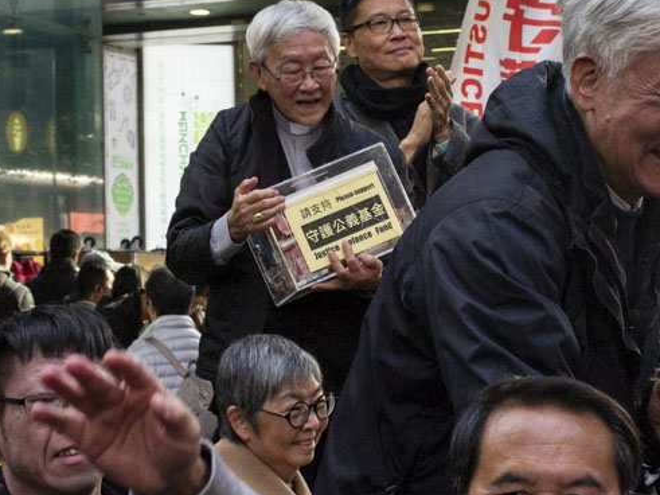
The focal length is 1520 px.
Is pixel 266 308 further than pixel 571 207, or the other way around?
pixel 266 308

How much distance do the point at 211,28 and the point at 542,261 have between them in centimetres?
1665

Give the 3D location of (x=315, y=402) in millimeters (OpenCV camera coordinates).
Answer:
(-44, 459, 4518)

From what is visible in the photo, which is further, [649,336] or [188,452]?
[649,336]

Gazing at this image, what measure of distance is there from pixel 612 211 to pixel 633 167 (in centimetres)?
9

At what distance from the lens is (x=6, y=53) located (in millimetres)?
13629

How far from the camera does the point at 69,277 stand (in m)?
10.1

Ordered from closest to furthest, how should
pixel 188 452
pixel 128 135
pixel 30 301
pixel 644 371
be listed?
1. pixel 188 452
2. pixel 644 371
3. pixel 30 301
4. pixel 128 135

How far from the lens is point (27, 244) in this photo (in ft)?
44.9

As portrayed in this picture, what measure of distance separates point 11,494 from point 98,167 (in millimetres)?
11980

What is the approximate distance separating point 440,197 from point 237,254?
6.14ft

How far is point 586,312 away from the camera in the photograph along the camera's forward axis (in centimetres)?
267

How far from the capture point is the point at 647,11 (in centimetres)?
265

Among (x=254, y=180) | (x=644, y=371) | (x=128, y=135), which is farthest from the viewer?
(x=128, y=135)

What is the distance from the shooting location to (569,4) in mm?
2818

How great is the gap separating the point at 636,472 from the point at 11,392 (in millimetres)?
1390

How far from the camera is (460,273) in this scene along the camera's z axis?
2508mm

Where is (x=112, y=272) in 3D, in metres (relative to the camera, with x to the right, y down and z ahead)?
(-1.39, 0.16, 9.69)

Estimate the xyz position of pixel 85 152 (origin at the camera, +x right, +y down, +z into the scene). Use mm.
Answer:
(-2375, -920, 14697)

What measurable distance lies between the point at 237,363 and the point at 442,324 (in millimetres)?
2097

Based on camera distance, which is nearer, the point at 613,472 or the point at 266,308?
the point at 613,472

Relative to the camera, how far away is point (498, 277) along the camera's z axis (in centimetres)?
248

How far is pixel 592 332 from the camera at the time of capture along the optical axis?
106 inches
